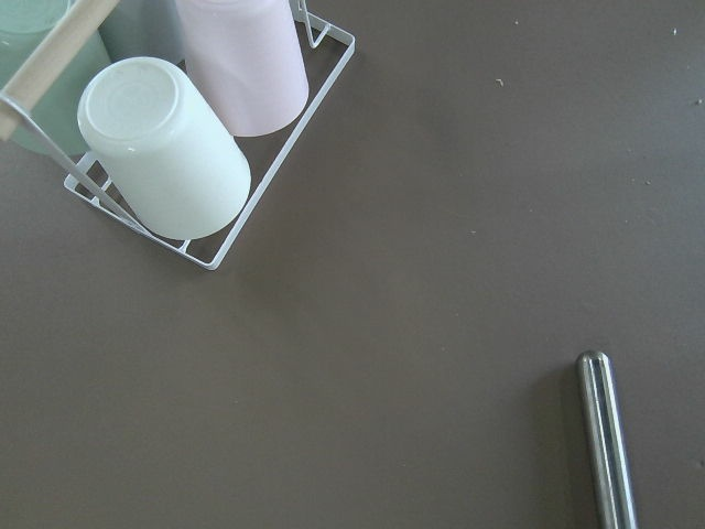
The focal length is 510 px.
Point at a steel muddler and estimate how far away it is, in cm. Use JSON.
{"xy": [606, 442], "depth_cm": 35.7}
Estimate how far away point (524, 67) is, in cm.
45.0
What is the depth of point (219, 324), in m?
0.385
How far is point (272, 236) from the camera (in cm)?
40.3
